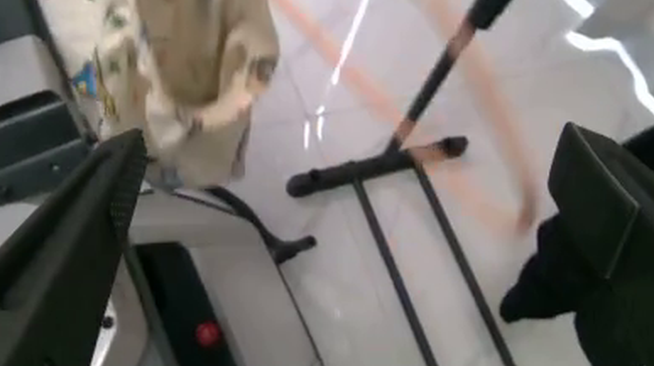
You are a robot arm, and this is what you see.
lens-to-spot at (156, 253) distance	75 centimeters
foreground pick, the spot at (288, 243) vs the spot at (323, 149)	the spot at (288, 243)
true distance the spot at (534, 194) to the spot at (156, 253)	84 centimeters
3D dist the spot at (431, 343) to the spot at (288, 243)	33 centimeters
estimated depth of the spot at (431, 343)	104 centimeters
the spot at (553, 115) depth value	133 centimeters
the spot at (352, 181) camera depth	113 centimeters
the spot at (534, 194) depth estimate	122 centimeters
